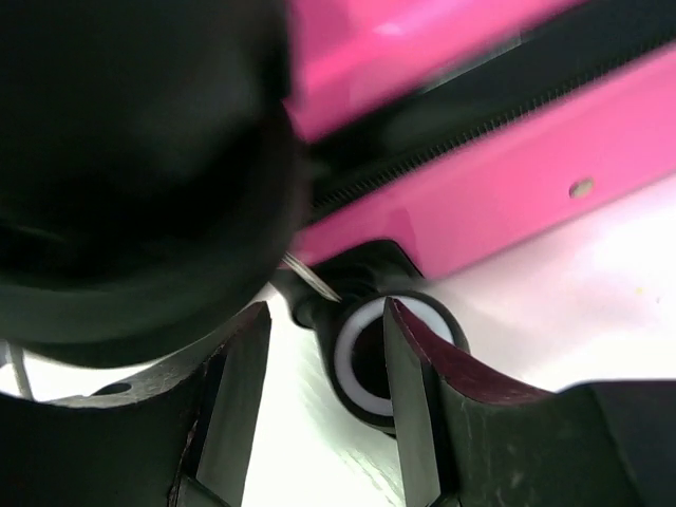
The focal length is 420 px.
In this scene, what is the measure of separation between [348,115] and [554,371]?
0.443 ft

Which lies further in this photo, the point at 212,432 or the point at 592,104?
the point at 592,104

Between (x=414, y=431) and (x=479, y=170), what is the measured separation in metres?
0.078

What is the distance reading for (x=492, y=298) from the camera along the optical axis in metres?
0.189

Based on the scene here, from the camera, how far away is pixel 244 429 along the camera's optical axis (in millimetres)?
108

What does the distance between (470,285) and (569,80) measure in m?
0.115

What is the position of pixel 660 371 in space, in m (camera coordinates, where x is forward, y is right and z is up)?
(0.149, 0.118, -0.041)

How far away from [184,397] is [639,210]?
198 millimetres

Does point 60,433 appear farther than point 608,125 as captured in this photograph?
No

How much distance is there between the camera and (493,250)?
181 millimetres

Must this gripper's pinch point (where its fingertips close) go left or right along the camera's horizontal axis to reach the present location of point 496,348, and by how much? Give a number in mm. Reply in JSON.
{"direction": "right", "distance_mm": 73}

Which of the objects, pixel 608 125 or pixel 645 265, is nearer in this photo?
pixel 608 125

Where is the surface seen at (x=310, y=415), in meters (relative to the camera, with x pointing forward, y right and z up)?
(0.208, -0.016, -0.078)

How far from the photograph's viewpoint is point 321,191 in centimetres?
10.8

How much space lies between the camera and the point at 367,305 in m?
0.159

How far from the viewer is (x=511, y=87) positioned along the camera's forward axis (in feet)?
0.306

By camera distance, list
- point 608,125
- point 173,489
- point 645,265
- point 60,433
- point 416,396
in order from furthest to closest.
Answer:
point 645,265
point 608,125
point 416,396
point 173,489
point 60,433

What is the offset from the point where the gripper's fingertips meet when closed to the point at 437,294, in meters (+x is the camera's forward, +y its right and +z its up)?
(0.051, 0.052, 0.003)

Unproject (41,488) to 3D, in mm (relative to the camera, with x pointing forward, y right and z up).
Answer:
(41, -31, -23)

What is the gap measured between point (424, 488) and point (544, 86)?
0.304 ft

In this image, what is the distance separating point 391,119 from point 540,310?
0.124m

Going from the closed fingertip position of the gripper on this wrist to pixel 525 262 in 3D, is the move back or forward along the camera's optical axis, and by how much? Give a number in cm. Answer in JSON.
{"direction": "forward", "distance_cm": 4.1}

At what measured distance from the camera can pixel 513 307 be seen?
0.599 feet

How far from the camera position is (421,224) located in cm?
14.4

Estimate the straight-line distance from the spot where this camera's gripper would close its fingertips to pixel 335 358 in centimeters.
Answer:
1.9

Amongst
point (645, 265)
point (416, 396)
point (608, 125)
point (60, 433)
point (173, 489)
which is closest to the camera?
point (60, 433)

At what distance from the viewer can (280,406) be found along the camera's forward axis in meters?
0.218
